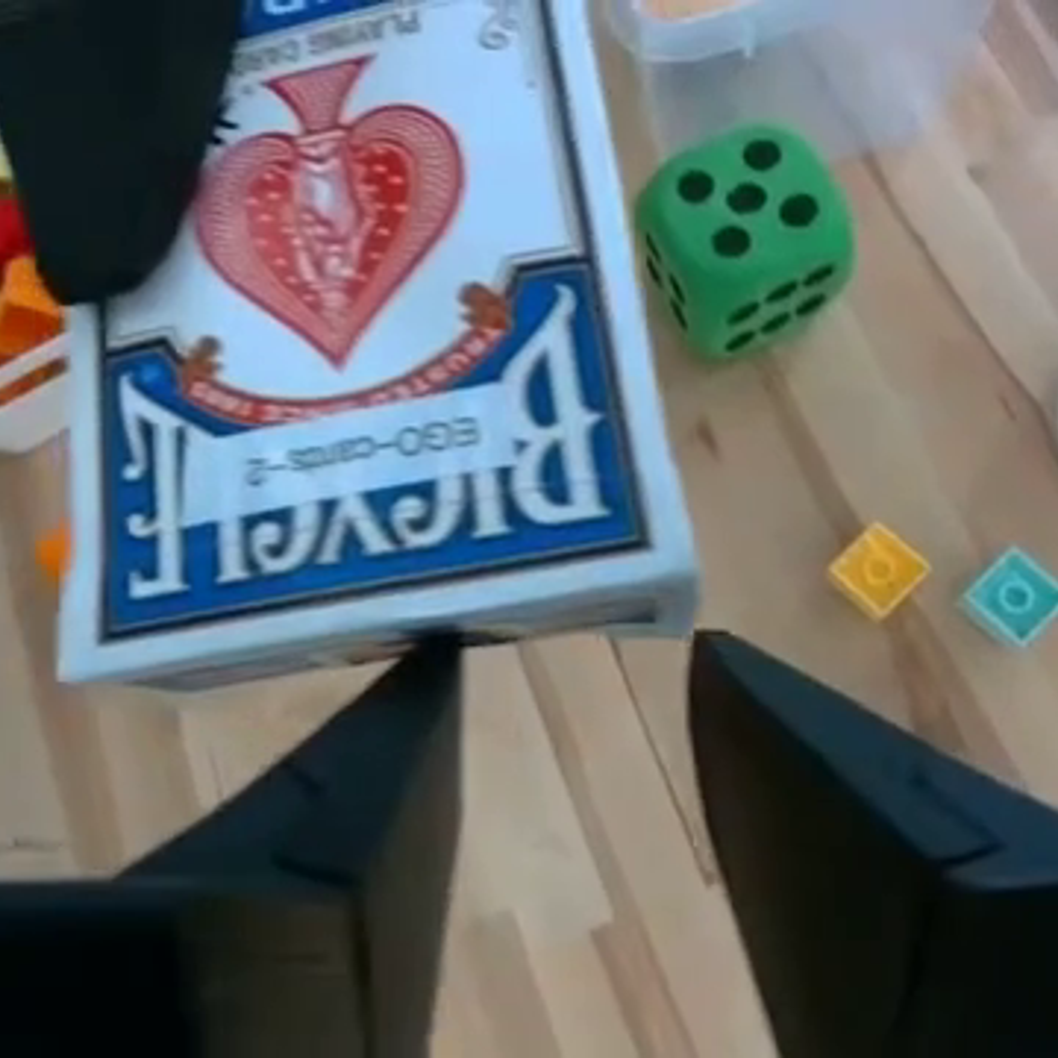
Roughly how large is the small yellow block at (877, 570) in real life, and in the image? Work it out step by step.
Physical size ≈ 3.3 cm
Edges: (851, 597), (903, 545)
Apparent size = √((903 − 851)² + (597 − 545)²) = 74 px
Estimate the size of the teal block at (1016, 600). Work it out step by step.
Physical size ≈ 3.4 cm
Edges: (985, 573), (1045, 625)
Apparent size = √((1045 − 985)² + (625 − 573)²) = 79 px
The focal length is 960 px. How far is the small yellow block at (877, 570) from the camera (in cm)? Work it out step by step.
Depth = focal length × physical size ÷ apparent size = 960 × 3.3 ÷ 74 = 42.8 cm
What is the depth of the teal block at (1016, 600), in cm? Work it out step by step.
Depth = focal length × physical size ÷ apparent size = 960 × 3.4 ÷ 79 = 41.3 cm
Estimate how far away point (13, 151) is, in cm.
10.7
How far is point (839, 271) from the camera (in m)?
0.439
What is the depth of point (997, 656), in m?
0.432
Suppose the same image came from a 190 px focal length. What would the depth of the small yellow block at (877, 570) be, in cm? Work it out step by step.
Depth = focal length × physical size ÷ apparent size = 190 × 3.3 ÷ 74 = 8.5 cm
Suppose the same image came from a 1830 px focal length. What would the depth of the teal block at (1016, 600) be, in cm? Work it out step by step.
Depth = focal length × physical size ÷ apparent size = 1830 × 3.4 ÷ 79 = 78.8 cm
